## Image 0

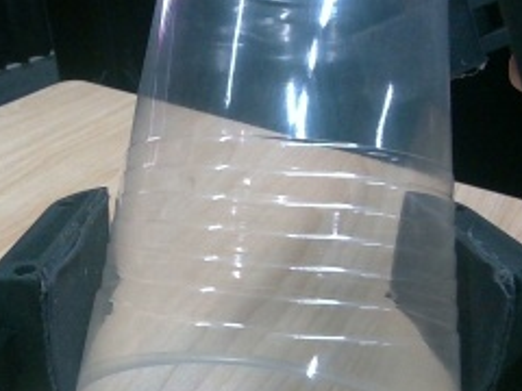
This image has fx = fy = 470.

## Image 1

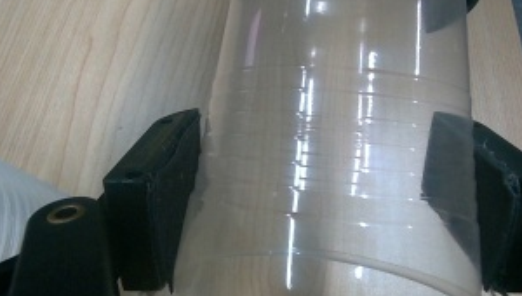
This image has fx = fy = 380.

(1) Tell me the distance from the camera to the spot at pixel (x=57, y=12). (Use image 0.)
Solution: 130.0 cm
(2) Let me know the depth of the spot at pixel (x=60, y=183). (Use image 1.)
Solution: 19.4 cm
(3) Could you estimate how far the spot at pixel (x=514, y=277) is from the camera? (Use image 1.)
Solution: 7.4 cm
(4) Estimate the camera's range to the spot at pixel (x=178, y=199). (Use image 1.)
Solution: 8.6 cm
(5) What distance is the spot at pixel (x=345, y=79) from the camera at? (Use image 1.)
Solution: 7.4 cm
